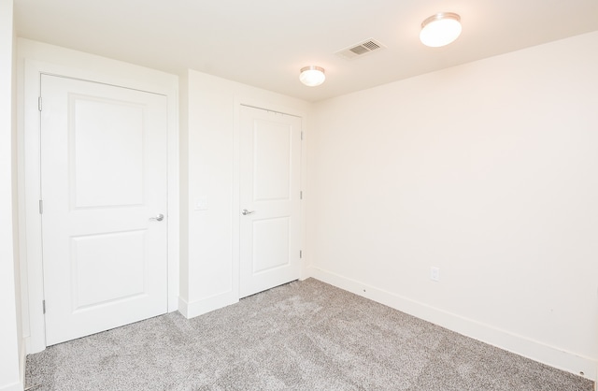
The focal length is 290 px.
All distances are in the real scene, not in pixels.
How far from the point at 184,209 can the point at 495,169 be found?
2.69 m

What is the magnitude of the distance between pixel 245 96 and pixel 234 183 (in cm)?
91

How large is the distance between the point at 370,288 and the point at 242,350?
1551mm

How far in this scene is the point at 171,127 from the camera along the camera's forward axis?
2.72 m

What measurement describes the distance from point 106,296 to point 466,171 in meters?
3.22

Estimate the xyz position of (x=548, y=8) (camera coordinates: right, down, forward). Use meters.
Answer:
(1.40, -1.05, 1.61)

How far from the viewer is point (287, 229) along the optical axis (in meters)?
3.54

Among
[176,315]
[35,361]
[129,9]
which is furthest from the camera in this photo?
[176,315]

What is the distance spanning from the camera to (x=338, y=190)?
3.44 m

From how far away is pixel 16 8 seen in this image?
5.50 ft

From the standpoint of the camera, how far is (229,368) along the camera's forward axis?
1.98 m

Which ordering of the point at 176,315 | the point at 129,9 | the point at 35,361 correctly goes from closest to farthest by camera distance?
the point at 129,9, the point at 35,361, the point at 176,315

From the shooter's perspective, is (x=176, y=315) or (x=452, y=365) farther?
(x=176, y=315)

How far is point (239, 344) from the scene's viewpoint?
2252 mm

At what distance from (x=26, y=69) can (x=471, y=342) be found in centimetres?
393

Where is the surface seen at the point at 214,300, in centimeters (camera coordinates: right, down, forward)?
(-83, 103, 282)

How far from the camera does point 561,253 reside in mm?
2008

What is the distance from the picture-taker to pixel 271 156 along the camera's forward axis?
10.8 feet

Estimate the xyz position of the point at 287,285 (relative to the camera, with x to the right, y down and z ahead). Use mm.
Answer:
(-143, 1103, 3506)

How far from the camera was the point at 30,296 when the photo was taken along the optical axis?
6.88 feet

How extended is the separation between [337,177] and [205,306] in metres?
2.00

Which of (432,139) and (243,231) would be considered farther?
(243,231)

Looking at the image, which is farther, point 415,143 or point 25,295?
point 415,143
